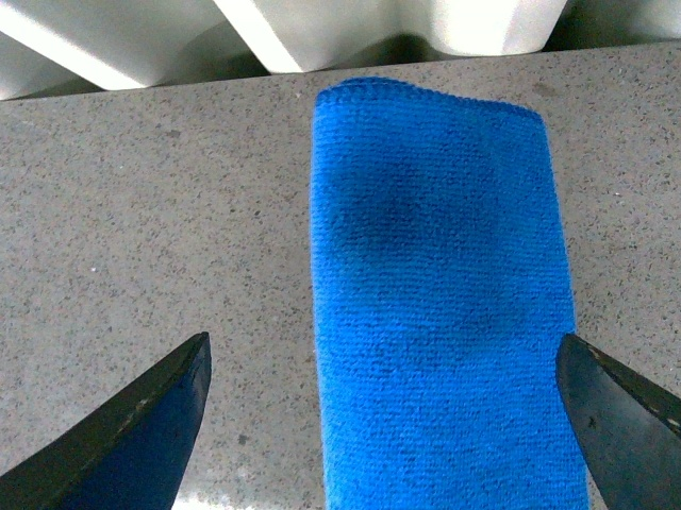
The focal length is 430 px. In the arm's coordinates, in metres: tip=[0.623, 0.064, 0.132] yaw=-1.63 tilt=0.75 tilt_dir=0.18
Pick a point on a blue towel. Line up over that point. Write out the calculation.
Blue towel: at (443, 296)
Where the gripper would land: (393, 349)
Gap right in the image ≈ 0.018 m
Gap up in the image ≈ 0.019 m
Image right, in the arm's axes = (cos(yaw), sin(yaw)) = (cos(-1.63), sin(-1.63)) = (-0.059, -0.998)
Image up, in the arm's axes = (-sin(yaw), cos(yaw)) = (0.998, -0.059)
Move = gap right × image right + gap up × image up = 0.018 × (-0.059, -0.998) + 0.019 × (0.998, -0.059) = (0.018, -0.019) m
Goal = tip + move = (0.623, 0.064) + (0.018, -0.019) = (0.641, 0.045) m
Length of the move = √(0.018² + (-0.019)²) = 0.026 m
Lined up already (within 0.02 m)? 0.026 ≥ 0.02, so no
